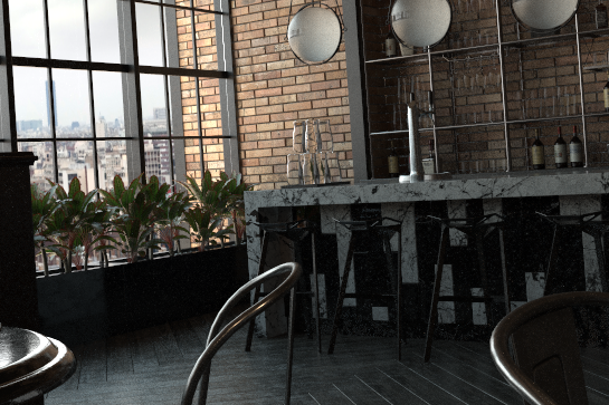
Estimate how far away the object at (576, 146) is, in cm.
702.6
